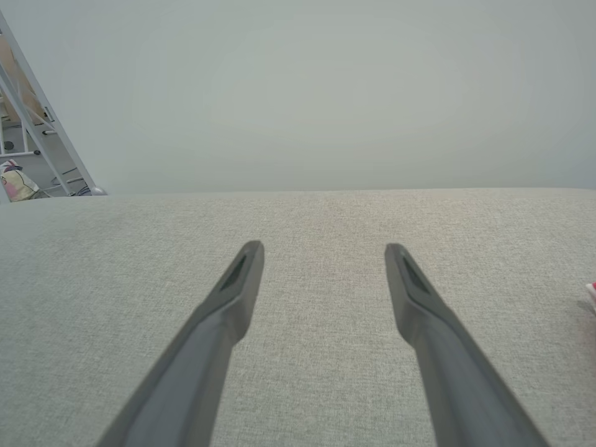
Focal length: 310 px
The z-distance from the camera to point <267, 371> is 0.214 m.
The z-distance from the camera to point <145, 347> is 0.242 m.
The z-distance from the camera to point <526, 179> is 0.550 m.
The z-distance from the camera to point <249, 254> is 0.104 m.
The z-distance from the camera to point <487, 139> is 0.525 m.
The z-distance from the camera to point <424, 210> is 0.356 m.
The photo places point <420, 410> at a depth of 0.181 m.
